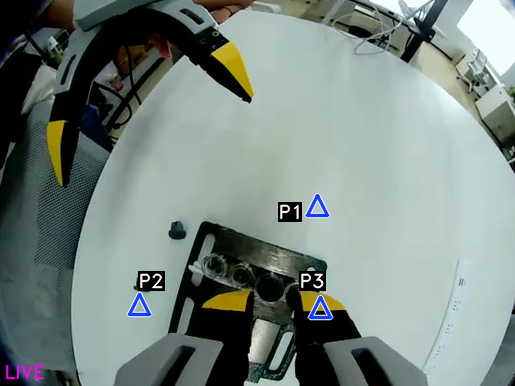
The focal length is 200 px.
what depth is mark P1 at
From the lens, mark P1 is about 207 mm away.
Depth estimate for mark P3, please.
Measured from the camera, mark P3 is 78 mm away.
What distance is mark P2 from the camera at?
Mark P2 has a depth from the camera of 173 mm.
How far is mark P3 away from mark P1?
Between mark P3 and mark P1, the distance is 140 mm.
